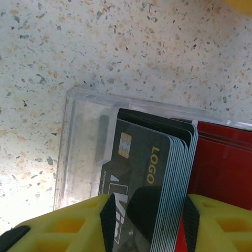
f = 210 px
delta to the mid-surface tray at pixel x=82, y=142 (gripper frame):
left by 3.9 centimeters, up by 1.1 centimeters, forward by 3.7 centimeters
